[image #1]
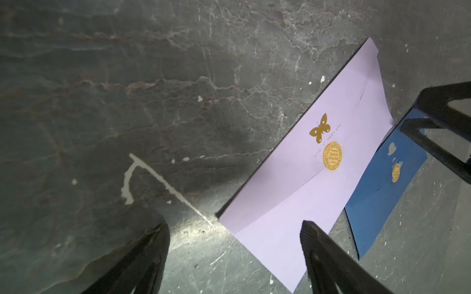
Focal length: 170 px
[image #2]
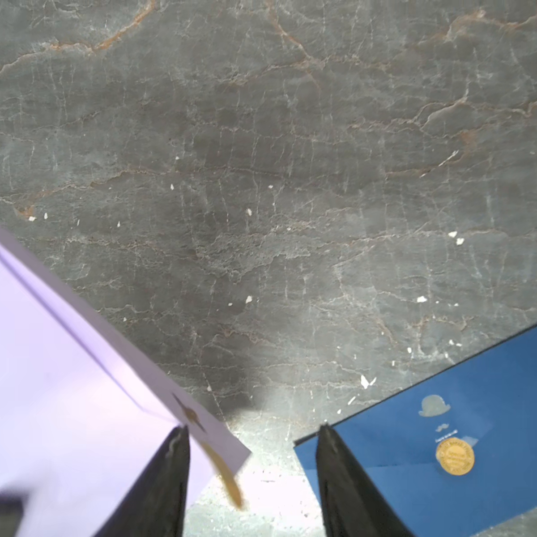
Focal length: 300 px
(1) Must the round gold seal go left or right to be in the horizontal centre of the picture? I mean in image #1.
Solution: left
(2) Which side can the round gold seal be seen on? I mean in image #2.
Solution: right
